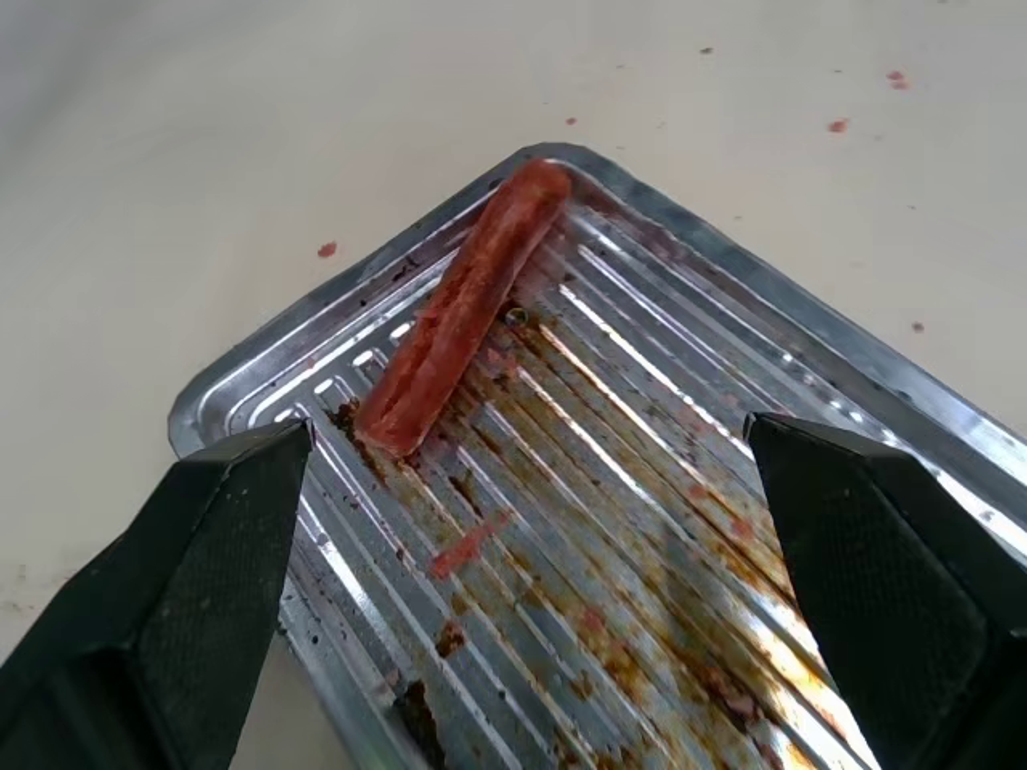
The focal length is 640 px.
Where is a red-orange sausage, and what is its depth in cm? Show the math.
Pixel: (419, 380)
Opposite edges: (436, 288), (490, 322)
Span in the image = √((490 − 436)² + (322 − 288)²) = 64 px
Physical span ≈ 1.5 cm
Distance from the camera = focal length × physical span / span in the image = 640 × 1.5 / 64 = 15.0 cm
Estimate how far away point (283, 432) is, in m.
0.090
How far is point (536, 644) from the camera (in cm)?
12.2
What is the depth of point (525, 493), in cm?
13.8
